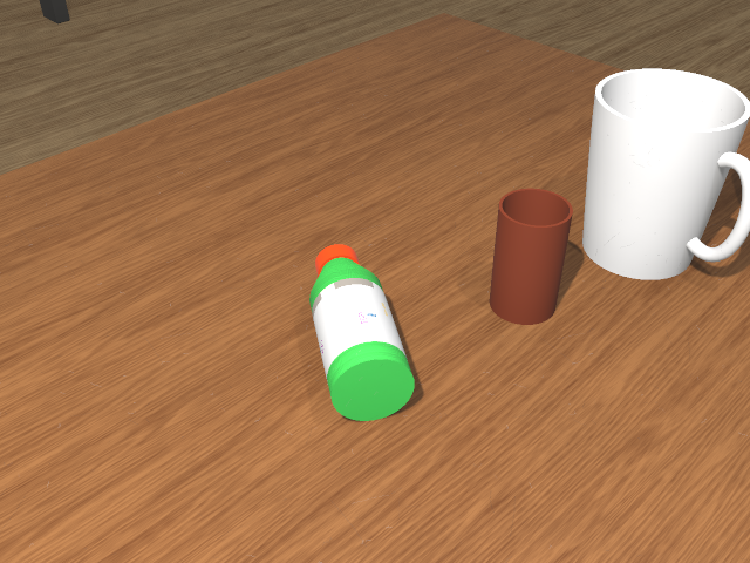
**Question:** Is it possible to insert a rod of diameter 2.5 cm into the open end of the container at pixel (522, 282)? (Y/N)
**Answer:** Y

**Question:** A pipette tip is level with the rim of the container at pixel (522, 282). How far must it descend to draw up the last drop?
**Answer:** approx. 7.5 cm

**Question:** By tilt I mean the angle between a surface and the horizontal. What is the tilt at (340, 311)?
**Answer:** approx. 25°

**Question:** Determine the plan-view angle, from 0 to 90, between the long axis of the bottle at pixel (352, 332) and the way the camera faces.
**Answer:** approx. 11°

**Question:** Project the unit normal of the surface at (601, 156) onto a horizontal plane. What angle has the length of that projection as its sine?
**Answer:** approx. 86°

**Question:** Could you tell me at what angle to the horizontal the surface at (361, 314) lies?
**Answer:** approx. 3°

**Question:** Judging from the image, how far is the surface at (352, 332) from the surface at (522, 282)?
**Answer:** approx. 12.5 cm

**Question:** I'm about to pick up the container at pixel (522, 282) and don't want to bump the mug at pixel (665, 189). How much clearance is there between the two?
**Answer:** approx. 4.7 cm

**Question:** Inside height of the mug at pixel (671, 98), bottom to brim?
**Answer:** approx. 11.7 cm

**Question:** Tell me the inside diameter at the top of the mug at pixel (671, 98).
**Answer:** approx. 9.2 cm

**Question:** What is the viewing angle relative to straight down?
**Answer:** approx. 53°

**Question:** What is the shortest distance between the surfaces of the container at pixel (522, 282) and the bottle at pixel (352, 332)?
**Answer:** approx. 7.6 cm

